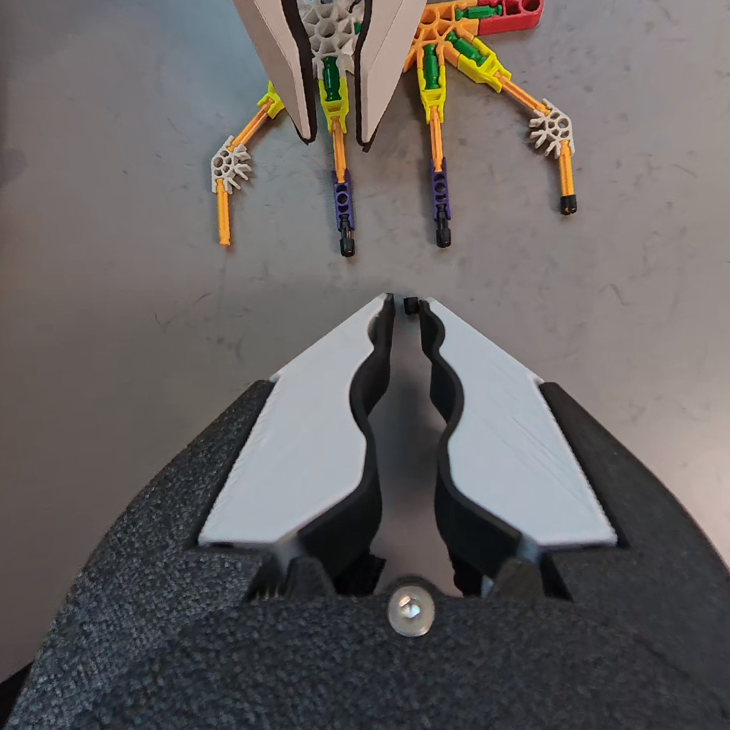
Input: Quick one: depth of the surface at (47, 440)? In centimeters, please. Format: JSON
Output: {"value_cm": 18}
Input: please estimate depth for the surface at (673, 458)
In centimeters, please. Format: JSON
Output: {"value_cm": 14}
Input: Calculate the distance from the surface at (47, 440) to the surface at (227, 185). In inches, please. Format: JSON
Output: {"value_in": 5}
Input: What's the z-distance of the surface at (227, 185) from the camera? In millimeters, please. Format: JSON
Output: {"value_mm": 162}
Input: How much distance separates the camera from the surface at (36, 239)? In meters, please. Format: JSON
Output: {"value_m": 0.18}
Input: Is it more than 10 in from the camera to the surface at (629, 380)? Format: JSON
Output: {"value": false}
